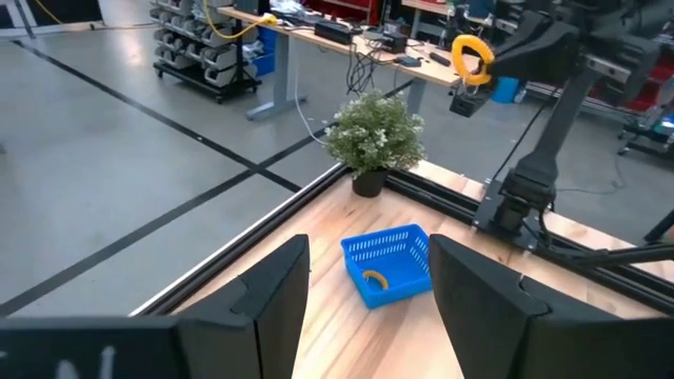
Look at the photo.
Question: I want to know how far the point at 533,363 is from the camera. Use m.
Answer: 0.06

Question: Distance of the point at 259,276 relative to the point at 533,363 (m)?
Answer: 0.05

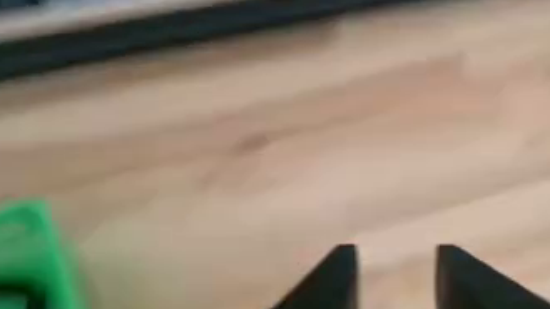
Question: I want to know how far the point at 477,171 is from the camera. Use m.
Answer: 0.33

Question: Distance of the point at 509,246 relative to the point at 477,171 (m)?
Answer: 0.05

